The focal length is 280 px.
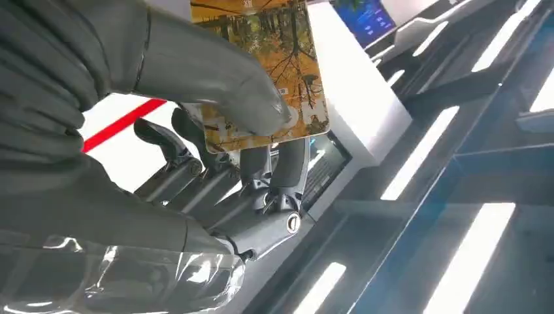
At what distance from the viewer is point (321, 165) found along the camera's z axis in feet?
11.92

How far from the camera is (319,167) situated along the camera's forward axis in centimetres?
362.7

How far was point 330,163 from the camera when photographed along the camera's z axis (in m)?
3.65
